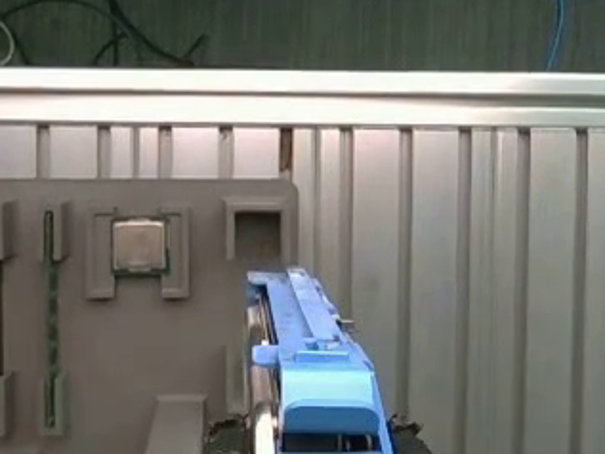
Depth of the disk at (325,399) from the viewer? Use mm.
141 millimetres
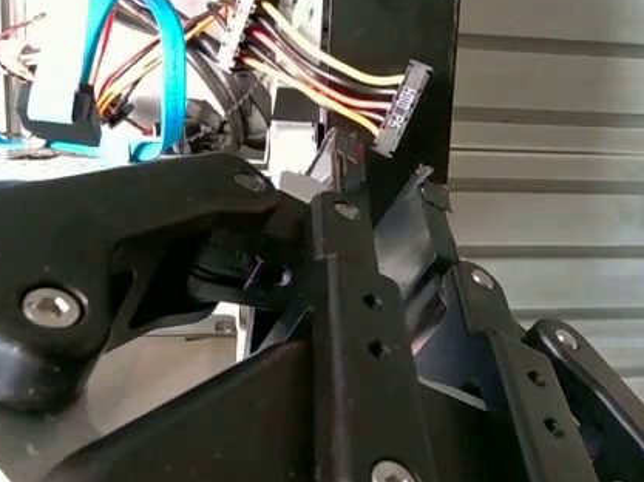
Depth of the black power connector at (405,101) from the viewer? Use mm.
149 millimetres
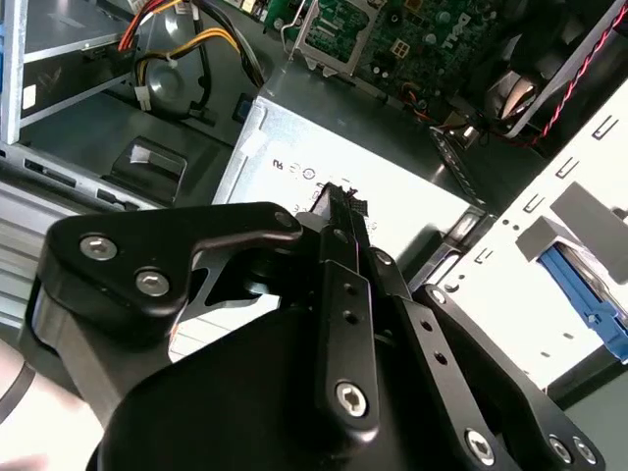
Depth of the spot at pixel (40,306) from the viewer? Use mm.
73 millimetres
